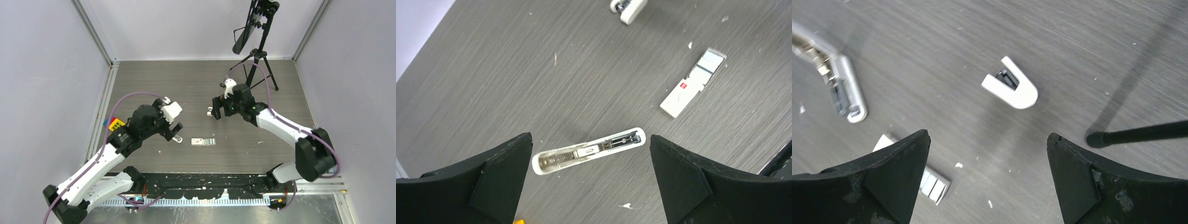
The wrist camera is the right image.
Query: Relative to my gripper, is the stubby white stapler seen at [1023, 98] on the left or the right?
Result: Right.
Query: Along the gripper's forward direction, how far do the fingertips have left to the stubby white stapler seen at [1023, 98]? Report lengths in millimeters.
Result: 76 mm.
